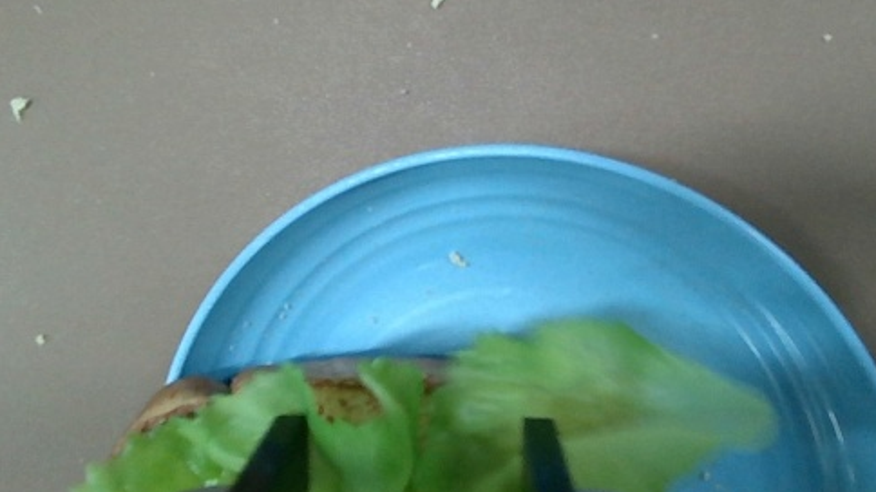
(1) Determine whether the bread slice at pixel (324, 395) is within 1.1 centimeters of the end-effector fingertips. Answer in JSON.
Solution: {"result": false}
(2) Relative to the fingertips, is the lettuce leaf at pixel (426, 460) or the blue plate at pixel (605, 255) nearer? Answer in JSON.
Solution: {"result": "lettuce leaf"}
